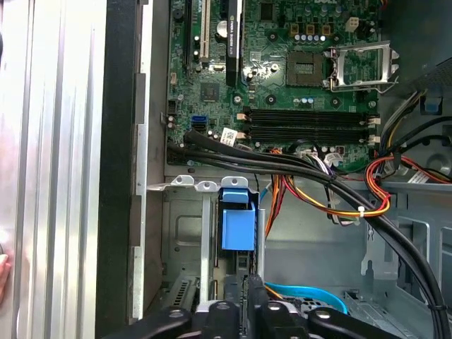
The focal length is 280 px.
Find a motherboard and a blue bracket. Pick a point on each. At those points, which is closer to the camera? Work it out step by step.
Motherboard: pixel (253, 82), depth ~ 32.9 cm
Blue bracket: pixel (239, 222), depth ~ 18.5 cm
Compare the depths: 18.5 < 32.9
Closer: blue bracket
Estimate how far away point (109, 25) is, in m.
0.170
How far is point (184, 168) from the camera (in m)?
0.334
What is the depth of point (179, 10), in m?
0.324
